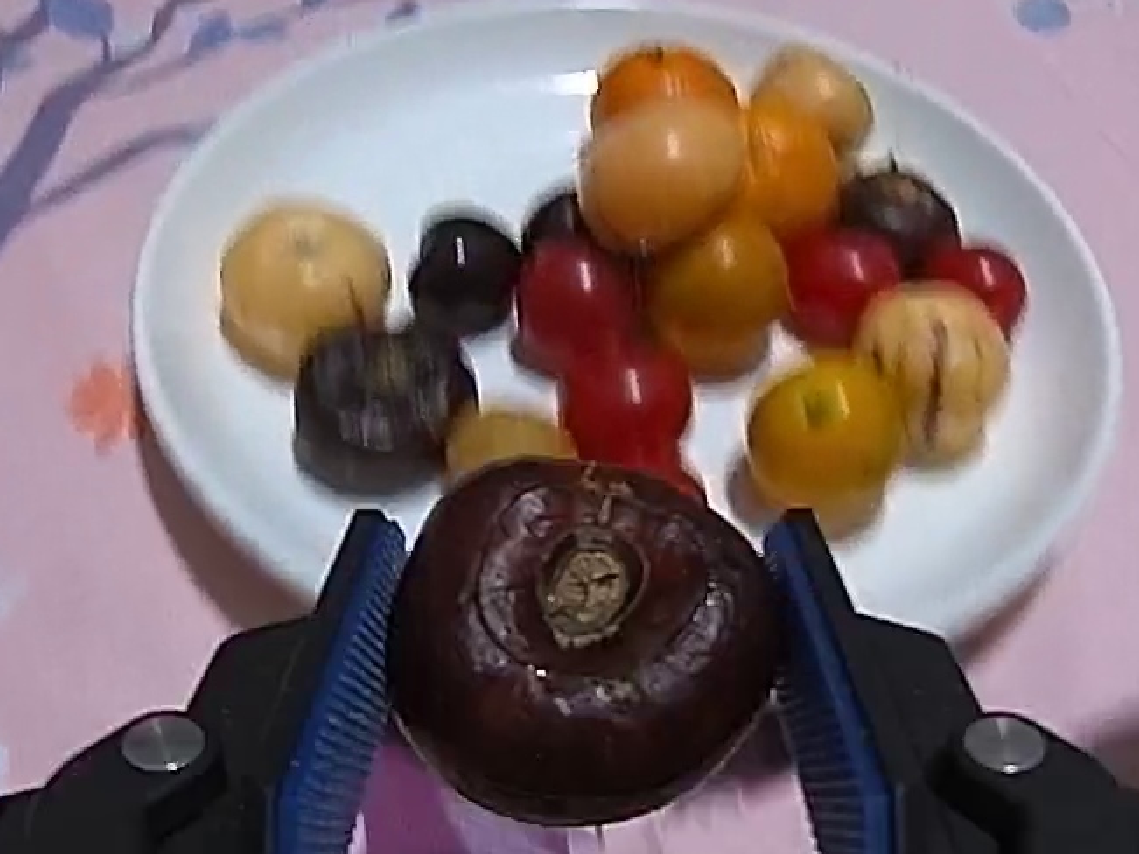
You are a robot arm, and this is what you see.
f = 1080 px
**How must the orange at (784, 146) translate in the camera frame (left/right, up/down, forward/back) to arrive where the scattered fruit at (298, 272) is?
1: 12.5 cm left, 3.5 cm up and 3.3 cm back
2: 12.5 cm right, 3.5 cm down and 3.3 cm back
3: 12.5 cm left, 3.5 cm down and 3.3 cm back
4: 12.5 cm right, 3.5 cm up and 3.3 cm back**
3

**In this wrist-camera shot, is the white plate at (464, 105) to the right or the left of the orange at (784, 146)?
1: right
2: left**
2

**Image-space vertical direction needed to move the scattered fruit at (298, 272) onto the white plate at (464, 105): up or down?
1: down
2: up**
2

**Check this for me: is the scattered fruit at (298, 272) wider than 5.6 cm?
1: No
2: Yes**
1

